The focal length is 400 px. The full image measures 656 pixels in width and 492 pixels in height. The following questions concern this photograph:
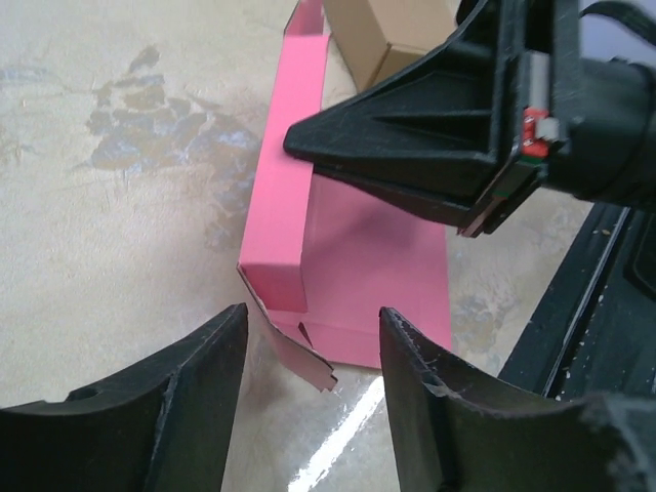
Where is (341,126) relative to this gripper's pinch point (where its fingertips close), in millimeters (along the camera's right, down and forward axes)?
(11, -74, 14)

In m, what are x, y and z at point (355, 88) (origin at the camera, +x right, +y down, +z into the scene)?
(0.018, -0.141, 0.350)

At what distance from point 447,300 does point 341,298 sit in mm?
79

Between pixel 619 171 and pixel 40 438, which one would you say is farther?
pixel 619 171

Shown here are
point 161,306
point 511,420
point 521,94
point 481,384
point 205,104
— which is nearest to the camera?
point 511,420

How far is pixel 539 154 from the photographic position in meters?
0.132

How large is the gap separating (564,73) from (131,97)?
253 mm

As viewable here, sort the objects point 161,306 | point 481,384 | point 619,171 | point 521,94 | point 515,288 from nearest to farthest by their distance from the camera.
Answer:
point 481,384 < point 521,94 < point 619,171 < point 161,306 < point 515,288

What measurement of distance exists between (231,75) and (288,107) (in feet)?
0.528

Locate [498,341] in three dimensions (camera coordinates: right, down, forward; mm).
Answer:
(114, 64, 277)

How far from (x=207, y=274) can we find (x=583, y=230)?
0.342 m

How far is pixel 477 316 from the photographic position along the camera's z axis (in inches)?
11.05

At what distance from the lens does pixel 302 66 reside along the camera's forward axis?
7.24 inches

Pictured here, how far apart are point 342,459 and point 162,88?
26.3cm

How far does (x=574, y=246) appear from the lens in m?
0.357

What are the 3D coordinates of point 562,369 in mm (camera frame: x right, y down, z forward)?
(164, 86, 284)

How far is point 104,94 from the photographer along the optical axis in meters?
0.257

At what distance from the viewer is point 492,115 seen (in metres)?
0.146

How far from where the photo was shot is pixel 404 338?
10.8 cm

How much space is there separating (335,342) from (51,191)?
0.588 feet

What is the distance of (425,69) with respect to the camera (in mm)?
169

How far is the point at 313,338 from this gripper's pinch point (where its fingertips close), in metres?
0.087

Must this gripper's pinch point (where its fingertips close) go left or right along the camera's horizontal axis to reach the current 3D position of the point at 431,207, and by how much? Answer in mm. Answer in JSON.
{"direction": "right", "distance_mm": 50}

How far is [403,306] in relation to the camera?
0.262 metres

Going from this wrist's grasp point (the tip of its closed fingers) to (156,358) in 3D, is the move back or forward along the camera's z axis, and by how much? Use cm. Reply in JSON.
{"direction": "back", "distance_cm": 5.4}

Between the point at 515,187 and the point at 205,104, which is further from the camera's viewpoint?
the point at 205,104

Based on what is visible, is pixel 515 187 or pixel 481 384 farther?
pixel 515 187
